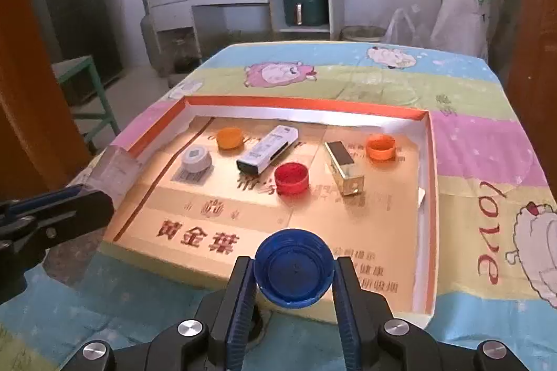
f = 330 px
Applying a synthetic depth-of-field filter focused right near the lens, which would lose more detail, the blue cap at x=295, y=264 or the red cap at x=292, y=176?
The red cap.
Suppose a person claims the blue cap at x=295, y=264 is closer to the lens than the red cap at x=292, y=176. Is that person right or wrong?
Right.
